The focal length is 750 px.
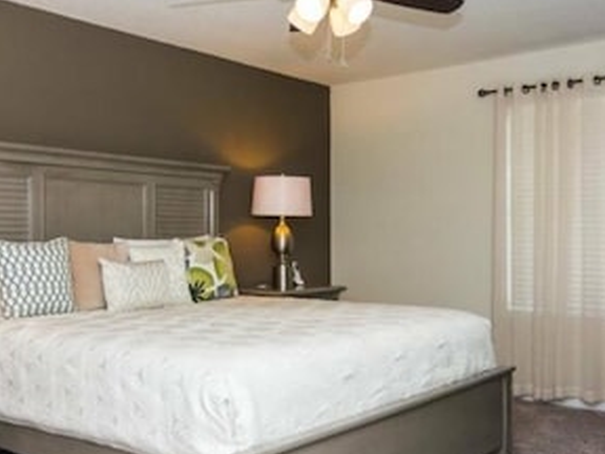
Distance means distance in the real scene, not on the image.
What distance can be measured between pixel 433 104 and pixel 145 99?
7.48ft

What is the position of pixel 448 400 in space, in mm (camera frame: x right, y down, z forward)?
(655, 777, 3409)

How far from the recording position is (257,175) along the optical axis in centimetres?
584

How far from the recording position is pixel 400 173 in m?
6.15

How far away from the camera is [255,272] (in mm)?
5808

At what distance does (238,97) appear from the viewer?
5.68 m

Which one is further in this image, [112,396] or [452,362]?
[452,362]

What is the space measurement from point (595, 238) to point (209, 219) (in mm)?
2641

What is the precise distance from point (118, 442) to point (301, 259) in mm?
3635

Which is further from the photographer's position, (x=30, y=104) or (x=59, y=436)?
(x=30, y=104)

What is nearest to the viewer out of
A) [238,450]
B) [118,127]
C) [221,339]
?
[238,450]

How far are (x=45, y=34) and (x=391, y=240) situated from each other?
3140mm

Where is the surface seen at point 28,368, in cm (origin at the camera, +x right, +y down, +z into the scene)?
(-115, 59, 316)

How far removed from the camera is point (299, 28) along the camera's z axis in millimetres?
2981

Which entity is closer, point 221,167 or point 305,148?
point 221,167

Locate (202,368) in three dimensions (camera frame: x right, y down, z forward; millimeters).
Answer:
(-334, 473, 2529)

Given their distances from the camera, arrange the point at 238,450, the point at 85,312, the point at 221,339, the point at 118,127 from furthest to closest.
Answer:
the point at 118,127
the point at 85,312
the point at 221,339
the point at 238,450

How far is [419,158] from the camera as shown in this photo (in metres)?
6.03

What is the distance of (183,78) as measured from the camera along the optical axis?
5.25 metres

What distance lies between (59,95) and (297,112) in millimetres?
2246

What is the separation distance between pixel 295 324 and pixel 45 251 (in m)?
1.45

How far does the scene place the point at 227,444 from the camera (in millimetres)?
2433

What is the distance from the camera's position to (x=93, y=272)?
4094mm
